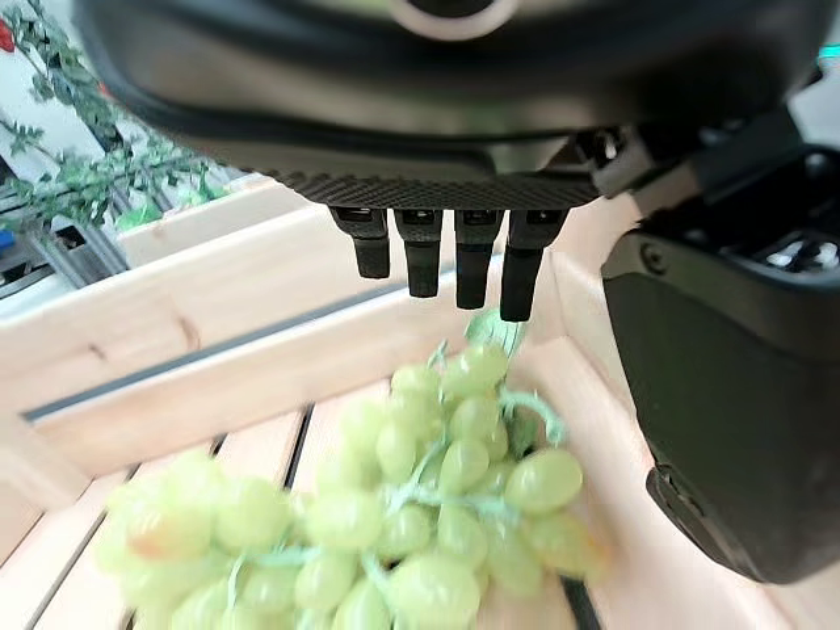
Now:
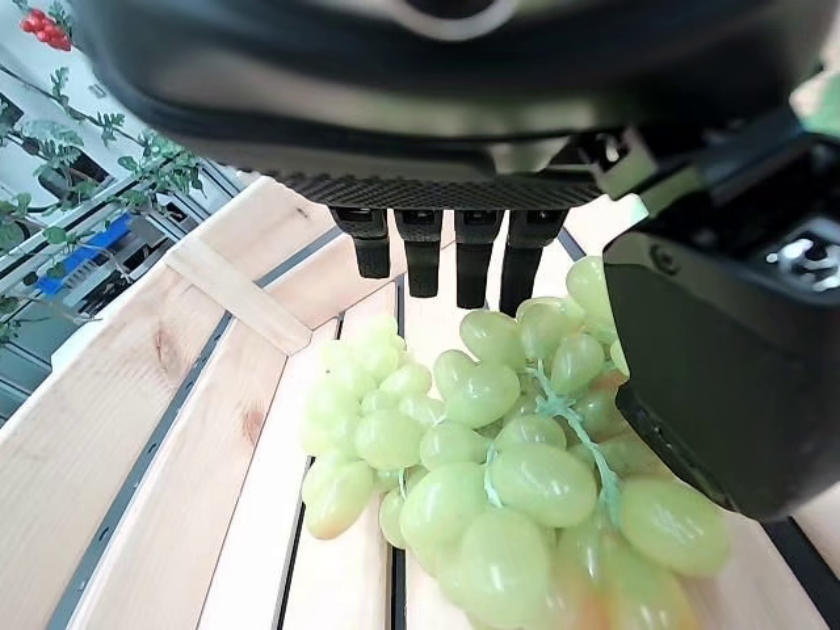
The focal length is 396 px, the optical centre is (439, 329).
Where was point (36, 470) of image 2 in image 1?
out of view
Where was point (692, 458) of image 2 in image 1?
on the gripper
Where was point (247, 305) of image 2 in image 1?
out of view
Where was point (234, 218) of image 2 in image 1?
[5, 341]
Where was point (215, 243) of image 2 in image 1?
out of view
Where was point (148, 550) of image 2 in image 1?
out of view
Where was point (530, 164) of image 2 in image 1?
on the gripper
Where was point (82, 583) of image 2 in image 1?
out of view
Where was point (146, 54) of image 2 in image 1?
on the gripper
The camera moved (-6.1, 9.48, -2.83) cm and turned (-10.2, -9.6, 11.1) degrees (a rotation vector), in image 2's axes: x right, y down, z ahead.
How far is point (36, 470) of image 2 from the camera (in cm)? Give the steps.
In image 1: out of view, so can't triangulate
Depth by eye ≈ 18.4 cm
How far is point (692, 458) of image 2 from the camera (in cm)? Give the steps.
In image 1: it moves with the camera, so can't triangulate
Depth by eye ≈ 7.2 cm
